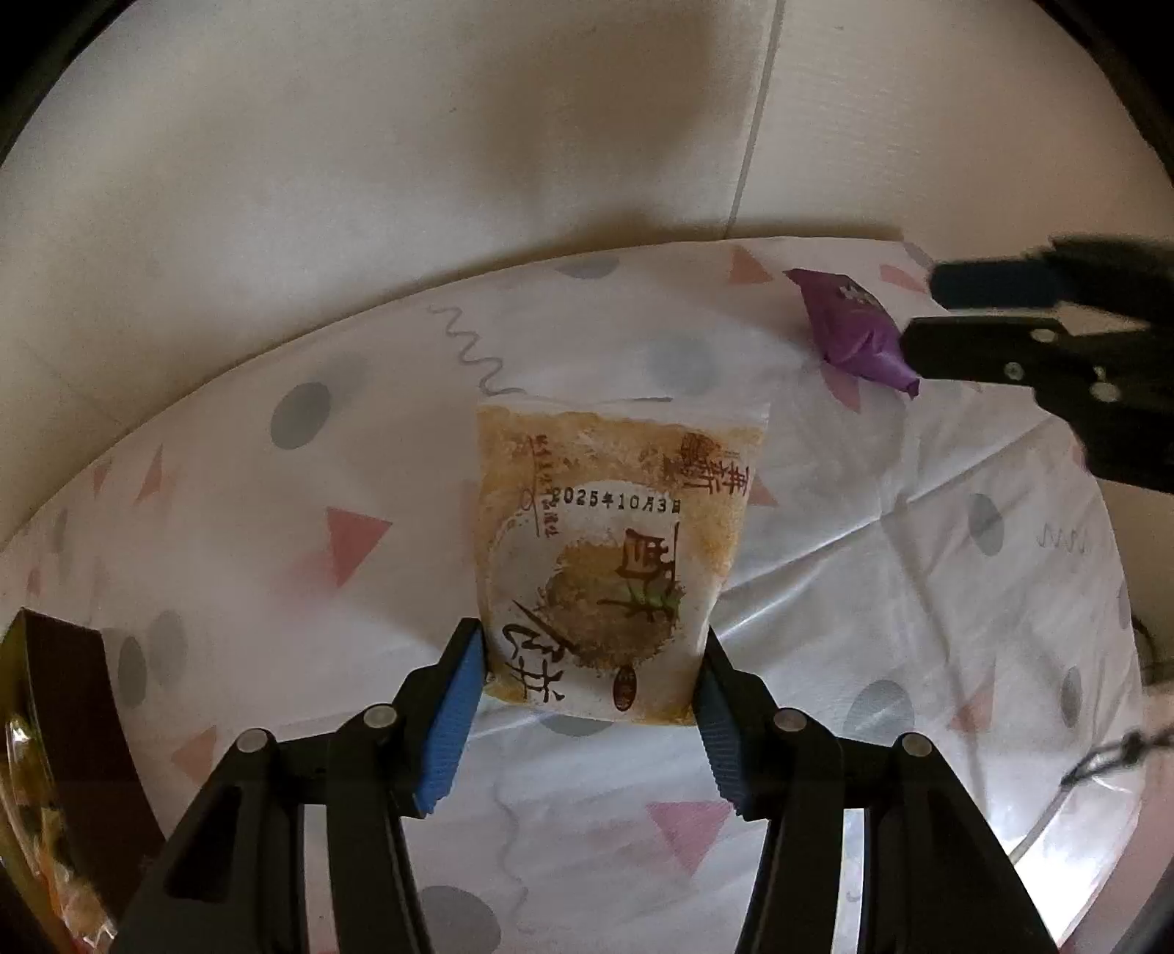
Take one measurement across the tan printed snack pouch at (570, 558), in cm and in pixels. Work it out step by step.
Real size ~ 5.9 cm
Edges: (475, 555), (731, 564)
Size in pixels = sqrt((731 - 475)**2 + (564 - 555)**2) = 256 px
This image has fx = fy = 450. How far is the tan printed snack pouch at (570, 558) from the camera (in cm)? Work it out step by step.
Depth = focal length * real size / size in pixels = 450 * 5.9 / 256 = 10.4 cm
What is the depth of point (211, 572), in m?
0.15
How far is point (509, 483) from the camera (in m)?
0.10
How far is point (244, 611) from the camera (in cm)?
14.6
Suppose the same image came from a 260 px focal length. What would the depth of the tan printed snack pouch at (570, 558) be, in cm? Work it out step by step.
Depth = focal length * real size / size in pixels = 260 * 5.9 / 256 = 6.0 cm
